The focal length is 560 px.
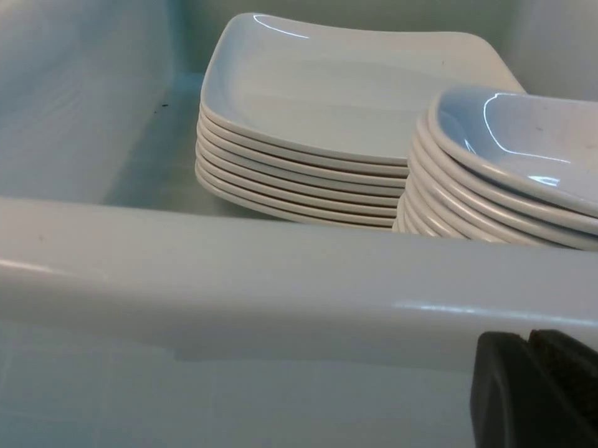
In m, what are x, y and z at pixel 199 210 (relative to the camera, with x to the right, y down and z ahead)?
(-0.071, -0.010, 0.402)

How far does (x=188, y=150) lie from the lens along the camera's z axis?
0.469m

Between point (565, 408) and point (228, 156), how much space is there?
0.896ft

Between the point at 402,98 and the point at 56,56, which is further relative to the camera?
the point at 402,98

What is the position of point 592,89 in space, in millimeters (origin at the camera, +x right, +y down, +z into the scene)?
(215, -98, 414)

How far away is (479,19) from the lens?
1.843 ft

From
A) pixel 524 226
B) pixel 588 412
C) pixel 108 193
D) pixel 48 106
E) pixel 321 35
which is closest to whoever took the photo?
pixel 588 412

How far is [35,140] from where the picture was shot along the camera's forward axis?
306mm

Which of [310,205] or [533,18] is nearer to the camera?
[310,205]

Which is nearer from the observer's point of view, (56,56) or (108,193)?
(56,56)

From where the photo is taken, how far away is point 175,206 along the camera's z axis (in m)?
0.401

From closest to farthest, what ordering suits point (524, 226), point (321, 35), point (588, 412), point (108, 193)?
point (588, 412) < point (524, 226) < point (108, 193) < point (321, 35)

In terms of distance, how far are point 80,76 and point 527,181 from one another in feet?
0.929

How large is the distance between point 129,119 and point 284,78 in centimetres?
12.8

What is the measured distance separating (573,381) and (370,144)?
11.19 inches

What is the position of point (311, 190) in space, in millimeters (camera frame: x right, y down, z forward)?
(8, -20, 338)

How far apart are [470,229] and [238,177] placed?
0.560ft

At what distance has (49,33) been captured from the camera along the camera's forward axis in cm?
31.4

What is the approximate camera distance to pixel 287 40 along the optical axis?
48.4cm

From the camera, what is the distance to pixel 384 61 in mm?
483

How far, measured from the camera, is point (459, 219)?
214 millimetres

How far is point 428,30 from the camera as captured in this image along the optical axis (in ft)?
1.865
